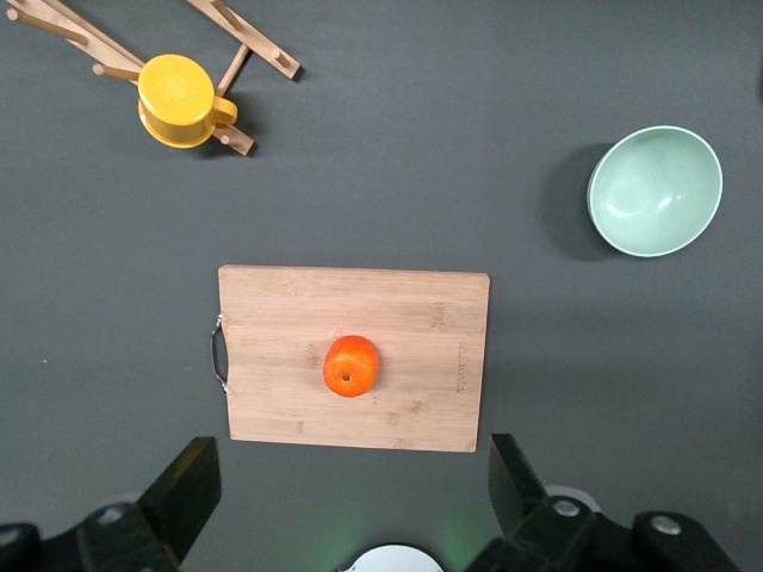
Query: The gripper must shift which way to line up with the orange, left or right? Tell me briefly.
Result: Hmm, left.
Query: Check the distance from my fingertips to the wooden cutting board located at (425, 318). Tell me briefly.
Result: Around 406mm, I'd say.
Query: how far forward along the gripper's axis is the orange relative to the finger tips
Tell me briefly.
Result: 359mm ahead.
